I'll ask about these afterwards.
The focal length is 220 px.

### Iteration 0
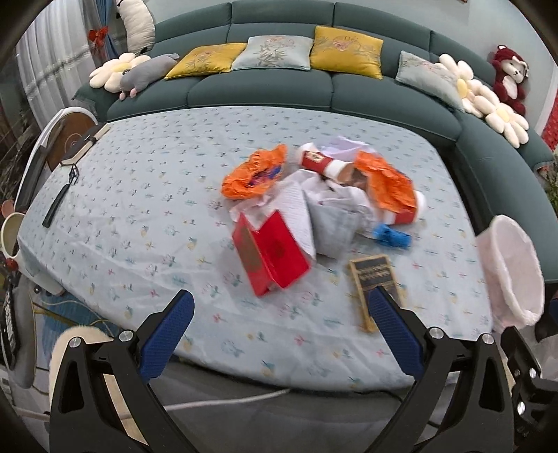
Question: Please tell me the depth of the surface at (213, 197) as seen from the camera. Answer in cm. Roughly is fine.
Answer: 34 cm.

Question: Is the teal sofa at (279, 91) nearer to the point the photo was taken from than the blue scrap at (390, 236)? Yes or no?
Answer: No.

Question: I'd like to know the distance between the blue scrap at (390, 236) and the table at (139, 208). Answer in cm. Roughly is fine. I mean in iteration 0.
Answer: 41 cm.


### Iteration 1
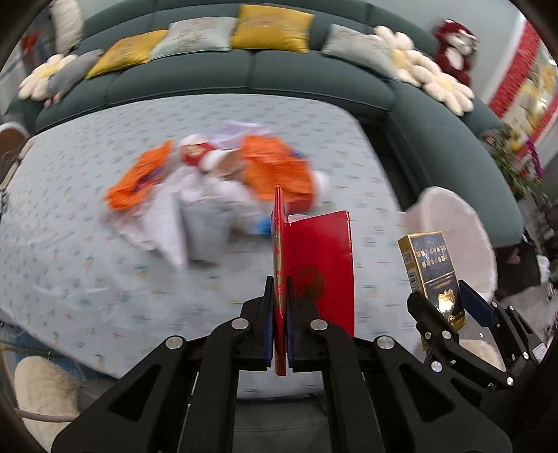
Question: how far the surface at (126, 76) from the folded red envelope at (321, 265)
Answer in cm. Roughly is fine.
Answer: 119 cm.

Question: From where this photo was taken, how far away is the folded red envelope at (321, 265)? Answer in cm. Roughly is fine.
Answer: 12 cm.


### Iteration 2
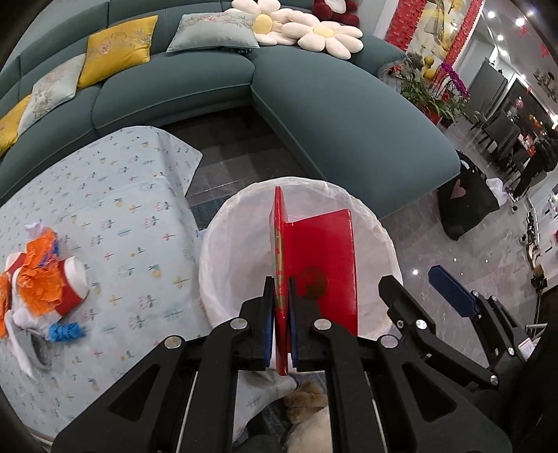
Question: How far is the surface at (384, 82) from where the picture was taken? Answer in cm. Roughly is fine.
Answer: 146 cm.


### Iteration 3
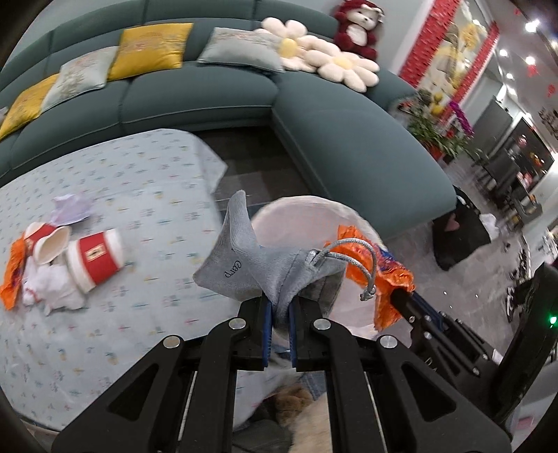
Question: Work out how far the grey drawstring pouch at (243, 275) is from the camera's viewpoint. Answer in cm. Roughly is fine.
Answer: 12 cm.


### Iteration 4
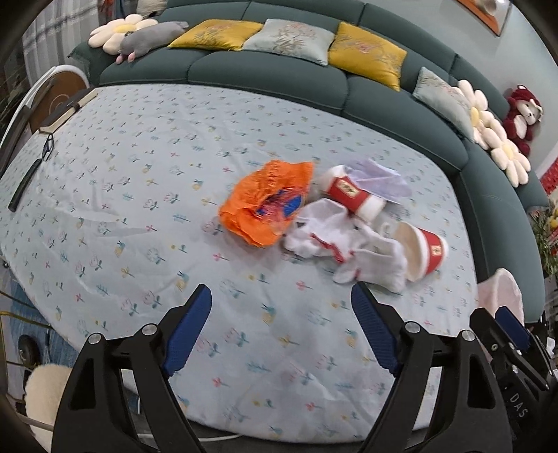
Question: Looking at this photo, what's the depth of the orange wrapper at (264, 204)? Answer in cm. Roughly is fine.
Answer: 27 cm.

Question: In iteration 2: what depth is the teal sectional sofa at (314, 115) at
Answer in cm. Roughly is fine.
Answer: 56 cm.

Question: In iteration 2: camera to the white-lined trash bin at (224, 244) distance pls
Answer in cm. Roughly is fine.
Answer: 26 cm.

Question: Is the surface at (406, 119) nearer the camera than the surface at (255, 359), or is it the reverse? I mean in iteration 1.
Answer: The surface at (255, 359).

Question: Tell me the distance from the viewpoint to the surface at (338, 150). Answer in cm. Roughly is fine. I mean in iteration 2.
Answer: 52 cm.

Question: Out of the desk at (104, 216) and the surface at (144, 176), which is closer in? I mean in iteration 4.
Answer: The desk at (104, 216).

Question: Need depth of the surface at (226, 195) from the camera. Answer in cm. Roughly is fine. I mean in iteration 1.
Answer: 23 cm.

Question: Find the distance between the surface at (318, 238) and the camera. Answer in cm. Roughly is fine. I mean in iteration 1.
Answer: 12 cm.

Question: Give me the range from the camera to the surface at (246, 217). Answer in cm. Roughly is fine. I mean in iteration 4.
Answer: 25 cm.

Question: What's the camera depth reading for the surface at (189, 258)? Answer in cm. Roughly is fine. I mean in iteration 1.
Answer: 25 cm.

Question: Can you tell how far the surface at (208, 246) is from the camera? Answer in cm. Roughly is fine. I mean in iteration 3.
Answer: 30 cm.

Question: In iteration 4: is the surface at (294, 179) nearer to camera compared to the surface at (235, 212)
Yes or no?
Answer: No.

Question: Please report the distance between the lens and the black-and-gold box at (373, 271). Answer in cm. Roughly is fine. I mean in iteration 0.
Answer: 25 cm.

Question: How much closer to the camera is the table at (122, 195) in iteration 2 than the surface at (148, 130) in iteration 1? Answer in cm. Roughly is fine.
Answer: 9 cm.

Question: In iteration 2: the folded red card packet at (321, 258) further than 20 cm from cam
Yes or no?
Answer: No.

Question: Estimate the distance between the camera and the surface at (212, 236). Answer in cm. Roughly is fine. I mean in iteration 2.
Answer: 23 cm.

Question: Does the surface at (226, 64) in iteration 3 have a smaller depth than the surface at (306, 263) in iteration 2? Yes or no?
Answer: No.

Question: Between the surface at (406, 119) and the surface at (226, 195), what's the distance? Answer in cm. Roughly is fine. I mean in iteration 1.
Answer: 93 cm.

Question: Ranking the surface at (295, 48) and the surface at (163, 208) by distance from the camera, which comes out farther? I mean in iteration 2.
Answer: The surface at (295, 48).

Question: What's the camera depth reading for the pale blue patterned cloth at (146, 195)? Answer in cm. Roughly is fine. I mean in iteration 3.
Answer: 32 cm.

